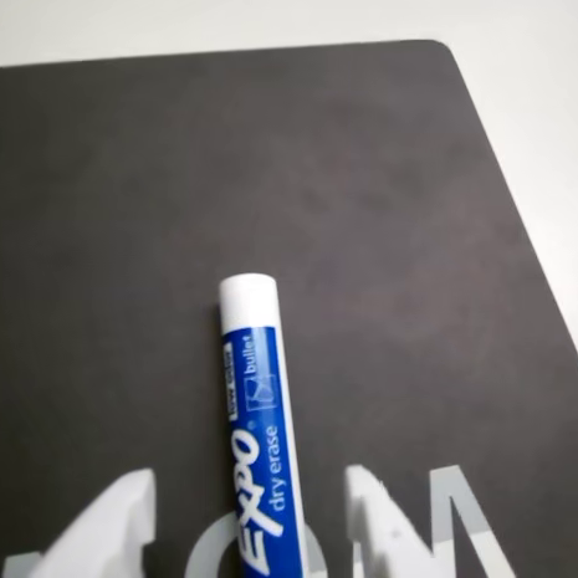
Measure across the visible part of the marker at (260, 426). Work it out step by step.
Physical size ≈ 1.5 cm
Opposite edges: (231, 429), (291, 424)
Size in pixels = sqrt((291 - 231)^2 + (429 - 424)^2) = 60 px
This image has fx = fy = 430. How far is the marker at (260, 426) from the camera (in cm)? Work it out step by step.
Depth = focal length * physical size / size in pixels = 430 * 1.5 / 60 = 10.8 cm
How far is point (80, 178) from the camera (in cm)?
14.6
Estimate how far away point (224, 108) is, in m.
0.159
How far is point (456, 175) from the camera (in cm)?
15.8
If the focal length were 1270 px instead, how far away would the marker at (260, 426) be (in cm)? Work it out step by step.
Depth = focal length * physical size / size in pixels = 1270 * 1.5 / 60 = 31.8 cm
